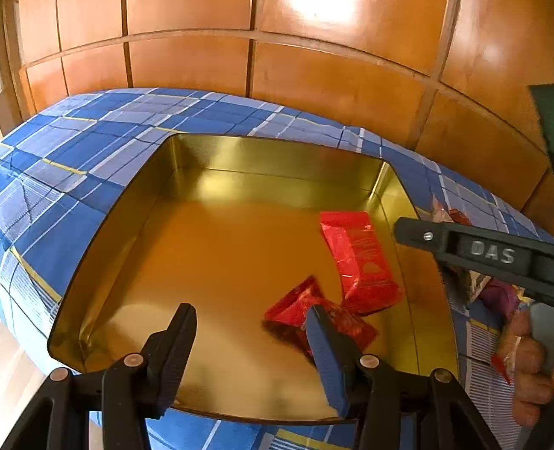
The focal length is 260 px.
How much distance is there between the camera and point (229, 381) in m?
0.160

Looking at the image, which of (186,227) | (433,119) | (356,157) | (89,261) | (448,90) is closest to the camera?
(89,261)

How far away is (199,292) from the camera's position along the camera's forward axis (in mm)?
207

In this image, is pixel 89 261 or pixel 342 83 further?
pixel 342 83

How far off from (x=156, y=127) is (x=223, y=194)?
230mm

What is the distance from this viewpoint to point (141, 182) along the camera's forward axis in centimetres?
23.7

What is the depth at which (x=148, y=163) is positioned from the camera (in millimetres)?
244

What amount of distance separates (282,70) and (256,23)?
0.407ft

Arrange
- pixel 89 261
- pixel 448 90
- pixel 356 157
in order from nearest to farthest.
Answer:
pixel 89 261
pixel 356 157
pixel 448 90

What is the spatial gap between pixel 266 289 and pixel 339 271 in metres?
0.071

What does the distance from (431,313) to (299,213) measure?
0.564ft

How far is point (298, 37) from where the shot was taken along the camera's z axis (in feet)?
1.439

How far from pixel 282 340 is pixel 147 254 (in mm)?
145

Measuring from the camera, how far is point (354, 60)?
1.439ft

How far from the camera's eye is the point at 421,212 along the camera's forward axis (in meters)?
0.335

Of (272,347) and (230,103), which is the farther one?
(230,103)

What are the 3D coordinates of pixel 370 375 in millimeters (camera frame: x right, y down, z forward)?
(30, 45, 67)

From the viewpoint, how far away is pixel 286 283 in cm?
22.5

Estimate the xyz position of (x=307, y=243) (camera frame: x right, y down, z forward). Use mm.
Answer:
(31, 18, 261)

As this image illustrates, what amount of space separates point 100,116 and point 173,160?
0.332 meters

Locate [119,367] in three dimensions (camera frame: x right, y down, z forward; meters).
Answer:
(-0.046, 0.043, 0.060)

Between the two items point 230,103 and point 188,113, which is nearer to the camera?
point 188,113

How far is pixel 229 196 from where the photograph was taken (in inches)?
11.60
